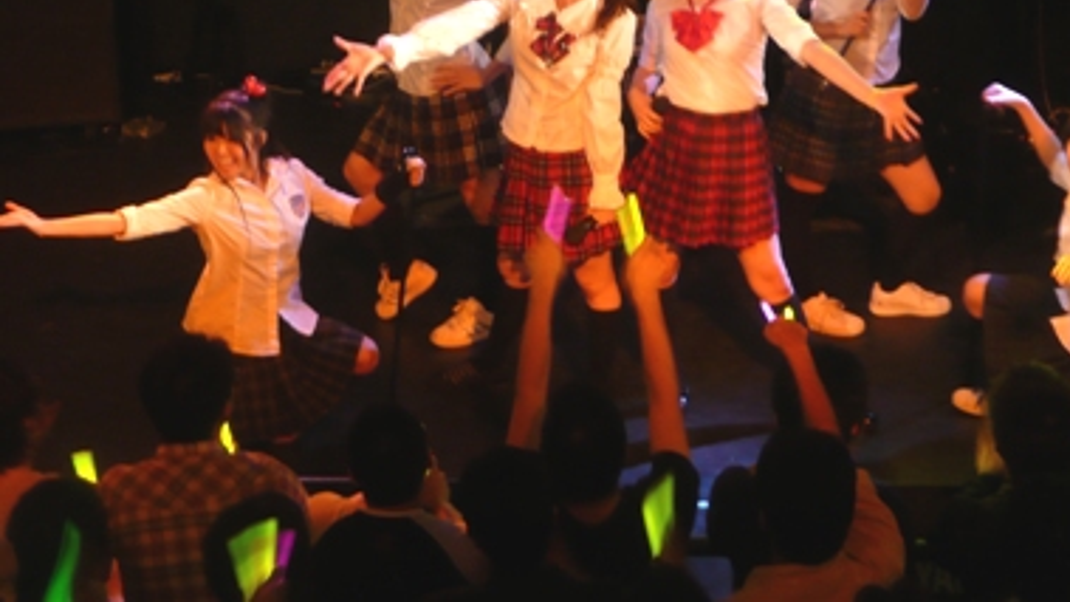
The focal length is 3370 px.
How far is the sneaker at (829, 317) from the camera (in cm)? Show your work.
Opposite edges: (802, 302), (862, 333)
Real span across the view ≈ 20.2 cm
Span in pixels = √((862 - 802)² + (333 - 302)²) = 68 px
Distance from the camera = focal length · real span / span in pixels = 3370 · 20.2 / 68 = 1001.1 cm
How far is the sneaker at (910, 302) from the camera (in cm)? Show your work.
Opposite edges: (869, 299), (951, 300)
Real span across the view ≈ 24.8 cm
Span in pixels = √((951 - 869)² + (300 - 299)²) = 82 px
Distance from the camera = focal length · real span / span in pixels = 3370 · 24.8 / 82 = 1019.2 cm
